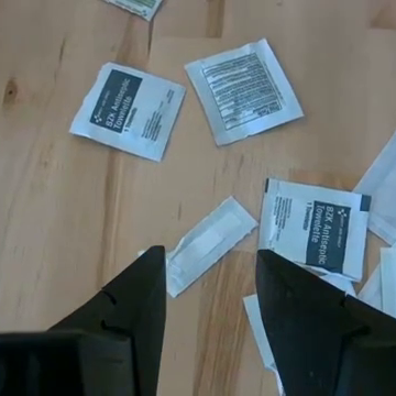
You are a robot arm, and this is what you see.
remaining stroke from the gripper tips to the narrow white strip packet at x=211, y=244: 0.08 m
